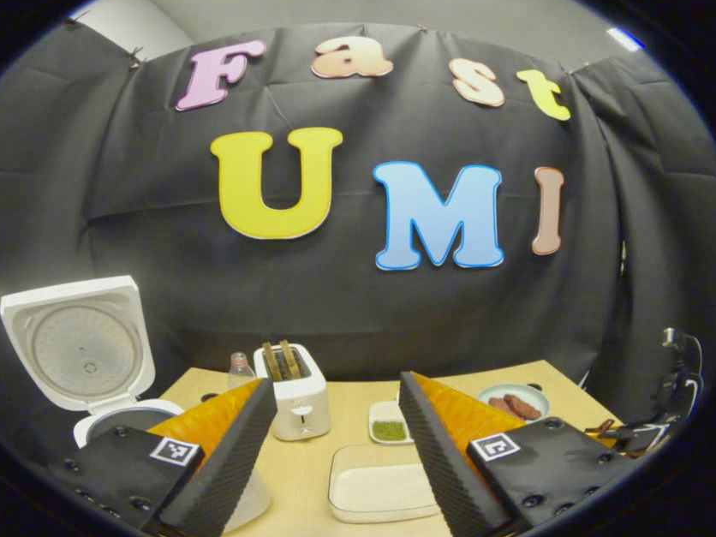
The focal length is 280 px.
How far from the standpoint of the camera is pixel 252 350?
0.74 m

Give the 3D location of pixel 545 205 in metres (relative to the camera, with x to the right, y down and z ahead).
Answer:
(0.594, -0.220, 0.691)

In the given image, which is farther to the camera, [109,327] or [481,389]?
[481,389]

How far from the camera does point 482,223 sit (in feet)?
2.31

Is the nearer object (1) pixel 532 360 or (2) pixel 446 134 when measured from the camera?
(2) pixel 446 134

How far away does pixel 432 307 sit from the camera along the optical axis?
2.472 ft

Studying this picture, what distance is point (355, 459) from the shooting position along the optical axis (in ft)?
1.42

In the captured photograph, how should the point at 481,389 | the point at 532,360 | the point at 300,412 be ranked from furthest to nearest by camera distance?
the point at 532,360, the point at 481,389, the point at 300,412

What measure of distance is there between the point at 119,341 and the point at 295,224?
517mm

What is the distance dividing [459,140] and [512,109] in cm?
26.8

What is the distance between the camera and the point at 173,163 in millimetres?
605

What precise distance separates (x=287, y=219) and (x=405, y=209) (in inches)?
12.22

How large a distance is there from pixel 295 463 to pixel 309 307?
1.532ft

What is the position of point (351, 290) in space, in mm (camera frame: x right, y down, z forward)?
(-17, 69, 737)

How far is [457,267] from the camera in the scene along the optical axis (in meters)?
0.73

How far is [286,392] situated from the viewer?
1.517 ft

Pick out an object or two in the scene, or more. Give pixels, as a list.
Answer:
- white rice cooker [125, 418]

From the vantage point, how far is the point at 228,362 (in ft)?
2.45
